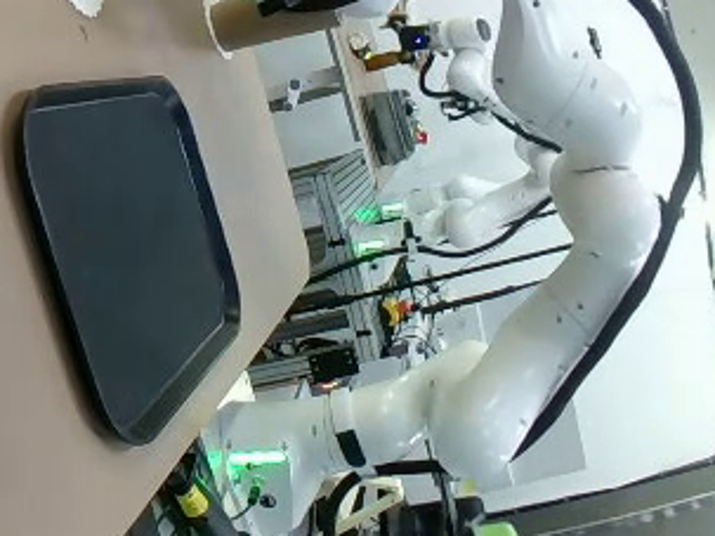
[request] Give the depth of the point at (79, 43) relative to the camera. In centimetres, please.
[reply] 66.7cm
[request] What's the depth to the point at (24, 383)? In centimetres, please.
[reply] 47.7cm
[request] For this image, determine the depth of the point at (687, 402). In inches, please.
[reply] 140.2in
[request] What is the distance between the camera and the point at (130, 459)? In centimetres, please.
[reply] 60.0cm
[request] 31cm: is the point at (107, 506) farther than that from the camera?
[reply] yes
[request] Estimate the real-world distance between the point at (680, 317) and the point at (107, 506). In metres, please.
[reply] 3.393m
